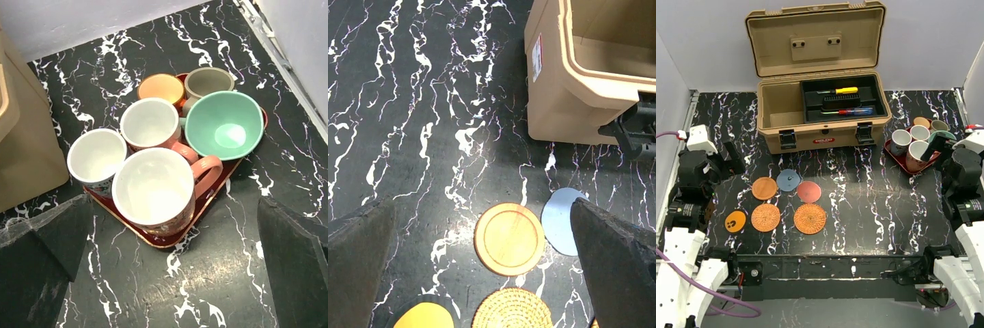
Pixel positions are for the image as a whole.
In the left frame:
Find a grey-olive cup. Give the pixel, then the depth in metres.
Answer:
(208, 82), 0.420 metres

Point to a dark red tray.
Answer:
(161,240)

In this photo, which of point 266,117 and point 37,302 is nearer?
point 37,302

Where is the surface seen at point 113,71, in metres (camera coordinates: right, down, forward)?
(-0.087, -0.160, 0.523)

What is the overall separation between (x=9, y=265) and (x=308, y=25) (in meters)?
0.44

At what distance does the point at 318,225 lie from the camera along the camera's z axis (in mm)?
97

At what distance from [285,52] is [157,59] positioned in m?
0.21

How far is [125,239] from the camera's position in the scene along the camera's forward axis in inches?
15.00

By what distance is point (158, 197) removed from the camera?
0.30 m

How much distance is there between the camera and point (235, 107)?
376 mm

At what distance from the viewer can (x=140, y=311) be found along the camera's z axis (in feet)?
1.11

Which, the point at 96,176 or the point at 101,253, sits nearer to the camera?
the point at 96,176

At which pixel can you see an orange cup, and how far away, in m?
(160, 89), 0.408 m

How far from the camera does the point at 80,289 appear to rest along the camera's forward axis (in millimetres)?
363

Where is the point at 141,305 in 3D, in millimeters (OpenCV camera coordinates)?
(-26, 163, 342)

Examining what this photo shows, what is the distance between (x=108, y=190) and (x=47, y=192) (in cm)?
13.6

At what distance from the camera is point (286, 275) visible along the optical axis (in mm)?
104

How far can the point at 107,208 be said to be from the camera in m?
0.38

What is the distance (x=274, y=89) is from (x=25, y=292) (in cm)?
43.7

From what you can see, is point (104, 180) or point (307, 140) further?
point (307, 140)
